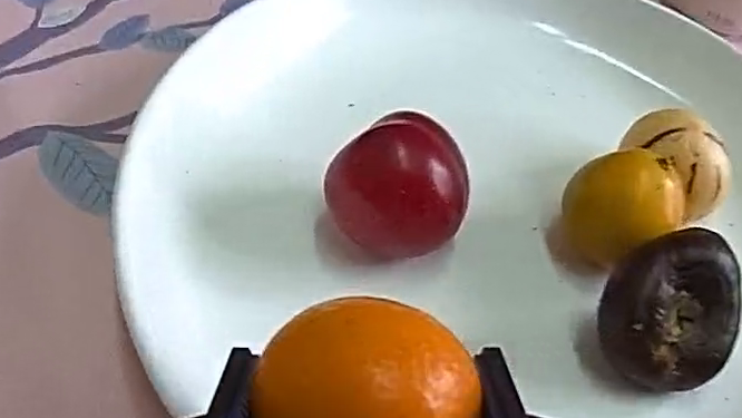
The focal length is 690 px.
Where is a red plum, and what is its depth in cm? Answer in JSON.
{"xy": [397, 186], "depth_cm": 18.0}
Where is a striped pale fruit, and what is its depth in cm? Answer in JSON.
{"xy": [697, 147], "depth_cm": 20.4}
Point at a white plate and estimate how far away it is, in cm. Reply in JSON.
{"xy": [241, 91], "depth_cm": 22.5}
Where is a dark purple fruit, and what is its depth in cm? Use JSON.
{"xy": [670, 309], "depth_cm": 16.6}
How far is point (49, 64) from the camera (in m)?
0.257
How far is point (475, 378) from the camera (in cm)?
10.4
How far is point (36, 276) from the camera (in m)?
0.190
